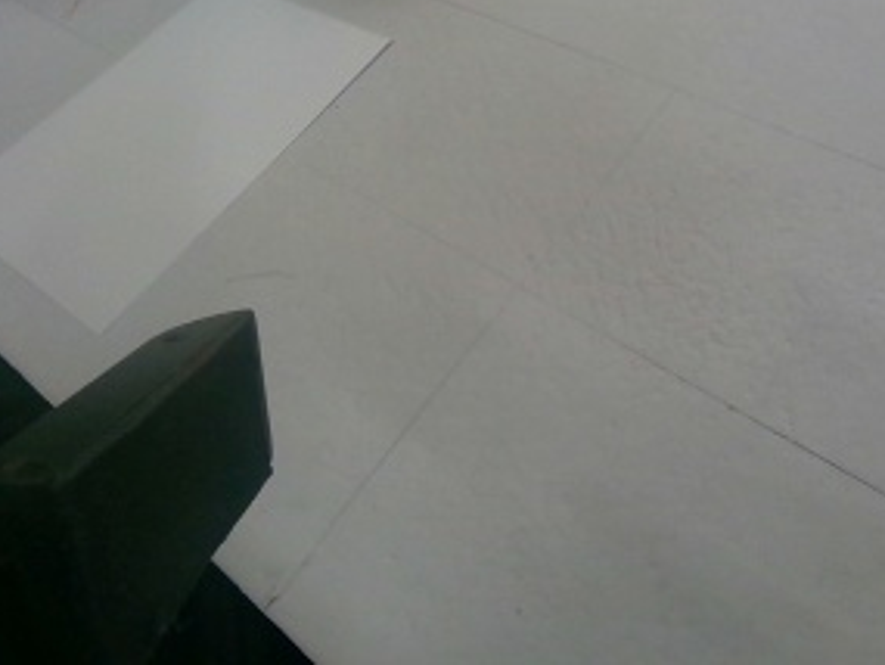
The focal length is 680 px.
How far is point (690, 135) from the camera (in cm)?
22.1
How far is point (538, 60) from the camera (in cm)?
24.8
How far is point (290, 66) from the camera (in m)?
0.26
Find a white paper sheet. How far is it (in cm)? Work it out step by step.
Pixel: (94, 200)
Edge pixels: (19, 270), (285, 4)
Span in pixels = √((285 − 19)² + (270 − 4)²) = 376 px
Real span ≈ 14.4 cm
Depth = focal length × real span / span in pixels = 680 × 14.4 / 376 = 26.0 cm
